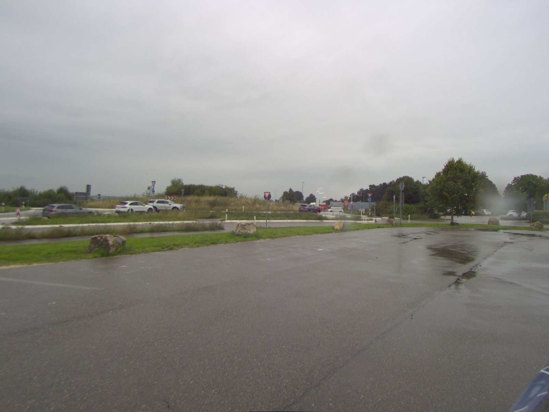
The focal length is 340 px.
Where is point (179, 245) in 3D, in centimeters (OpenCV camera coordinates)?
(-284, 112, 1020)

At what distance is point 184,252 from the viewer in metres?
8.87

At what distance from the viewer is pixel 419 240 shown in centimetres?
1276

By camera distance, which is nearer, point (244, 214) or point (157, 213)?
point (157, 213)

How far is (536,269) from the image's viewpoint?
24.8 feet

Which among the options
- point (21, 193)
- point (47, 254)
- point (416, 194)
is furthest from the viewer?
point (21, 193)

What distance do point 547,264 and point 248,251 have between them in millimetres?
7488

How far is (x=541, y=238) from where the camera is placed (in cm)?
1480

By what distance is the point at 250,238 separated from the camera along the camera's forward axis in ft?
39.9

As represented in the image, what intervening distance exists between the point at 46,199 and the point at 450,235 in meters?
86.1

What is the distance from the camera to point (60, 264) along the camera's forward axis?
22.8 feet

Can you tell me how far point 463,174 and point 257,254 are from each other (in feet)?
81.9

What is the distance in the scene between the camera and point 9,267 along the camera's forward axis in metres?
6.56

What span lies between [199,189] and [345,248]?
59.7 metres

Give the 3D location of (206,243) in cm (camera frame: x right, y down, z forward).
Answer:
(-211, 112, 1063)

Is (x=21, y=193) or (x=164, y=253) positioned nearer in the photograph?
(x=164, y=253)

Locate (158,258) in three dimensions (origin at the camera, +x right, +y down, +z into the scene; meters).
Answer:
(-2.66, 1.16, 7.86)

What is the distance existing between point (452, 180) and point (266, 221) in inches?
716

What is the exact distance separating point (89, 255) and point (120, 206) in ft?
110

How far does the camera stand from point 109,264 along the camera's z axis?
282 inches

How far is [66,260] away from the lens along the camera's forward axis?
7.49m

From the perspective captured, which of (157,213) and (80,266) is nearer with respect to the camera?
(80,266)

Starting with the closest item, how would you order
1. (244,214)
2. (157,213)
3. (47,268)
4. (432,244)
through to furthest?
(47,268) → (432,244) → (157,213) → (244,214)
